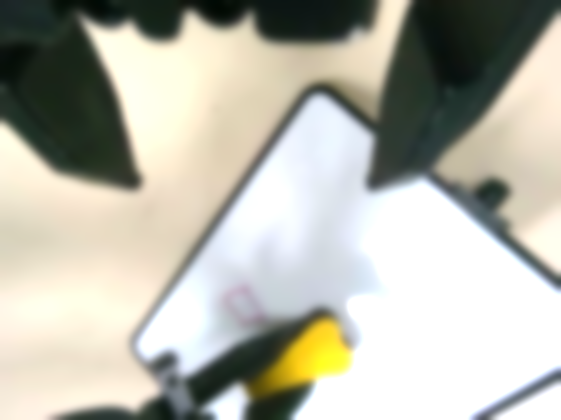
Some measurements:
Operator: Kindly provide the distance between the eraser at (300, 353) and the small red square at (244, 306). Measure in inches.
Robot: 2.3
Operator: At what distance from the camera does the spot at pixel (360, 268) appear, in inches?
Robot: 7.8
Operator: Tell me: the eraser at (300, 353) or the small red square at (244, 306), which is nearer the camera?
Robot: eraser
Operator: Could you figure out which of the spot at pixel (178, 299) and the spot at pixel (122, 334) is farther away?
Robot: spot at pixel (122, 334)
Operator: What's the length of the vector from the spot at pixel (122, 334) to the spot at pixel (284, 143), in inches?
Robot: 9.1
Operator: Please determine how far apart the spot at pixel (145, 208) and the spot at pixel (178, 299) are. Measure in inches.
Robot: 2.9
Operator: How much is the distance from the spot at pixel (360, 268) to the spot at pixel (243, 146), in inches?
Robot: 4.2
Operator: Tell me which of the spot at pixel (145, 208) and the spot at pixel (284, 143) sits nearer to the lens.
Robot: spot at pixel (284, 143)
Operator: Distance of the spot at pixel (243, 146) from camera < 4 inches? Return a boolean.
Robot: False
